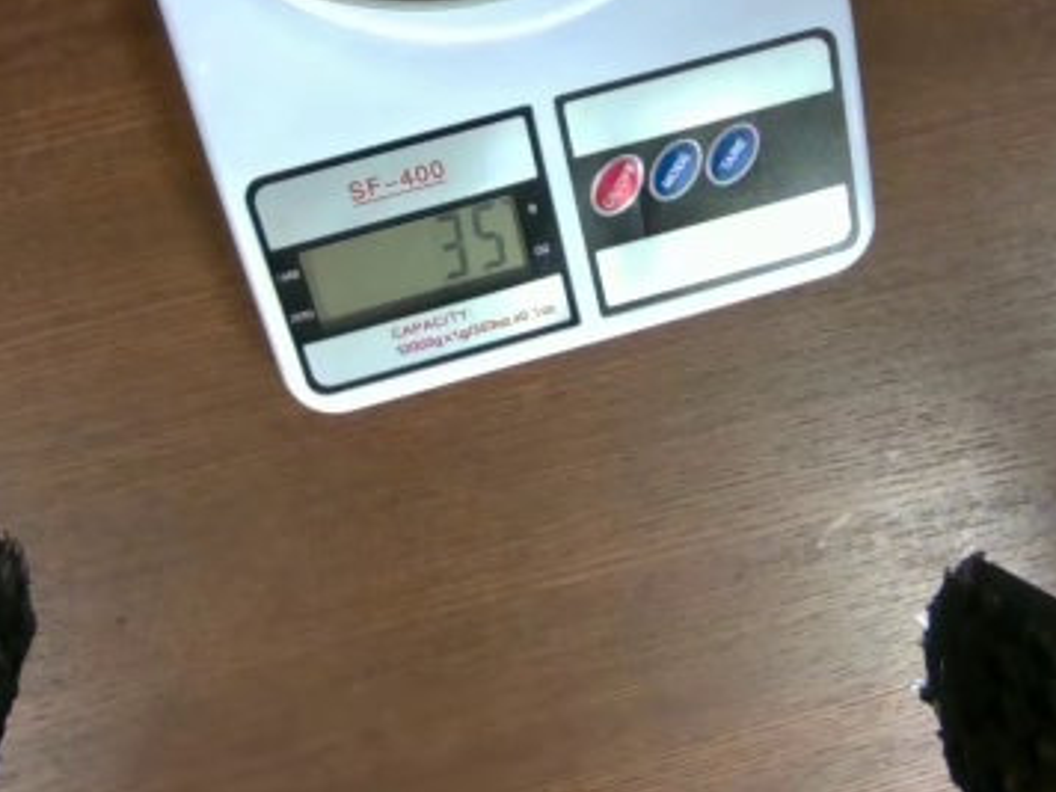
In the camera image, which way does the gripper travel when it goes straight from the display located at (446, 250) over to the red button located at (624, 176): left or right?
right
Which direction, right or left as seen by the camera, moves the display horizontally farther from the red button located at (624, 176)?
left
